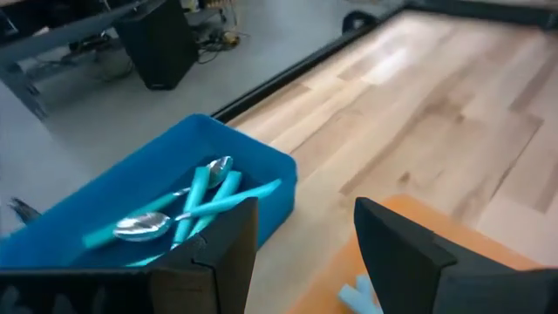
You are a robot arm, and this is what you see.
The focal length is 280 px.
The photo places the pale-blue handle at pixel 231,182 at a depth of 353mm.
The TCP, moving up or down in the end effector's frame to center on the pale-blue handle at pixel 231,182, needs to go 92mm down.
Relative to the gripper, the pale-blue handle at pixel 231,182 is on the left.
